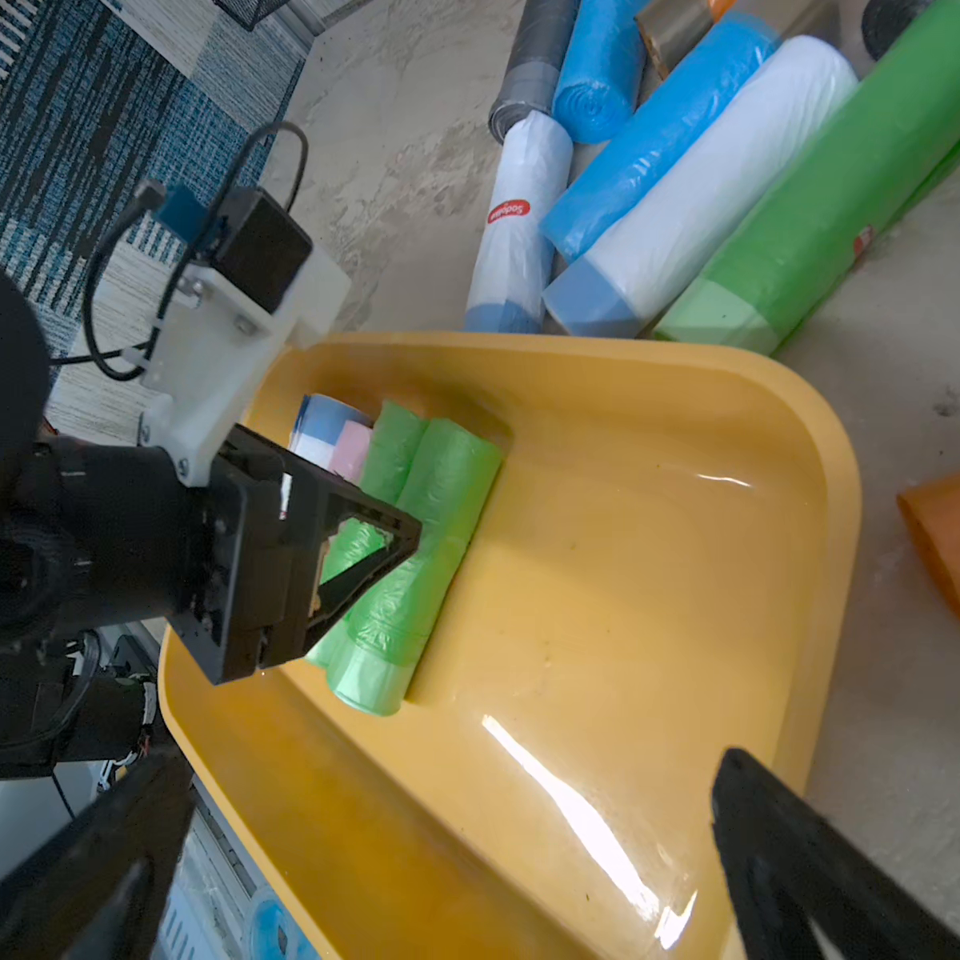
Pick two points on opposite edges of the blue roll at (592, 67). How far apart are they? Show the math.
Real span ~ 4.6 cm
Endpoints: (563, 63), (640, 76)
Span in pixels = sqrt((640 - 563)**2 + (76 - 63)**2) = 78 px
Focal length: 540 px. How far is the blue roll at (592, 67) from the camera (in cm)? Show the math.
Distance from the camera = focal length * real span / span in pixels = 540 * 4.6 / 78 = 31.8 cm
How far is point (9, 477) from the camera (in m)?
0.096
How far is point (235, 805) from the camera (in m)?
0.276
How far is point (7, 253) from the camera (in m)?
0.606
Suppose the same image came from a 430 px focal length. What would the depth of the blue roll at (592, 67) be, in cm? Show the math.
Distance from the camera = focal length * real span / span in pixels = 430 * 4.6 / 78 = 25.4 cm
